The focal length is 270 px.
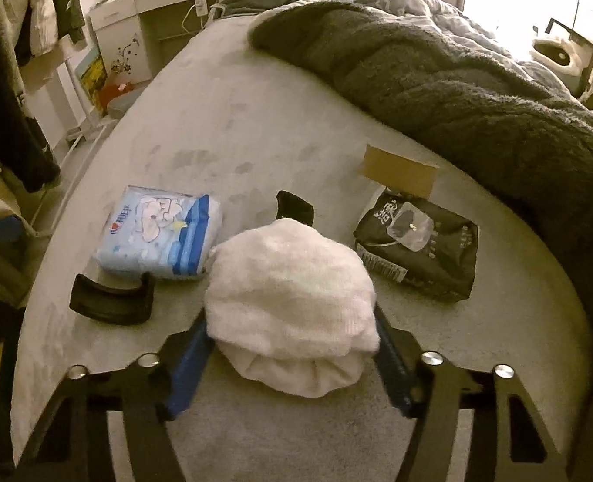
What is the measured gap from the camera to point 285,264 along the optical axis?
94 millimetres

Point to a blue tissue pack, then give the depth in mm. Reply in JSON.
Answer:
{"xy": [160, 232], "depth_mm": 129}

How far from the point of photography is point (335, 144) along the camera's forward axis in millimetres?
205

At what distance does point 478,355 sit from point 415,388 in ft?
0.259

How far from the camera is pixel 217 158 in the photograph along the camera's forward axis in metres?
0.196

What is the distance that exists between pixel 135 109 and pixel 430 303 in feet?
1.258

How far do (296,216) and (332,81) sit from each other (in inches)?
8.65

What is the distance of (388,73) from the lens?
0.205m

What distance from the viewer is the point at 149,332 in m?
0.116

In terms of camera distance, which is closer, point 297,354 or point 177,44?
point 297,354

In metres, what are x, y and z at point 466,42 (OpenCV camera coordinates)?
(0.650, -0.740, 0.643)

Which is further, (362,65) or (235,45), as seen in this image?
(235,45)

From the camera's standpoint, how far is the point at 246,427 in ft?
0.309

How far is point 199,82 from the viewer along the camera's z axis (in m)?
0.298

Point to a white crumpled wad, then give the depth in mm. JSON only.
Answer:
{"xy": [291, 291], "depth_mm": 90}

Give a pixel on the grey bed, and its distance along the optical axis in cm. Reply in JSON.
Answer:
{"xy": [225, 126], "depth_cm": 22.3}

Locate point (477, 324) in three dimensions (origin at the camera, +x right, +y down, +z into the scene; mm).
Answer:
(102, 47, 120)

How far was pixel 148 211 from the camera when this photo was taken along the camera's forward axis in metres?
0.135

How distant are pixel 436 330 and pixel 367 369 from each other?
4.3 cm

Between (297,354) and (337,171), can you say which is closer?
(297,354)

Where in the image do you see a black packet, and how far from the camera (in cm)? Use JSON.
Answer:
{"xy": [419, 247], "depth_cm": 13.0}
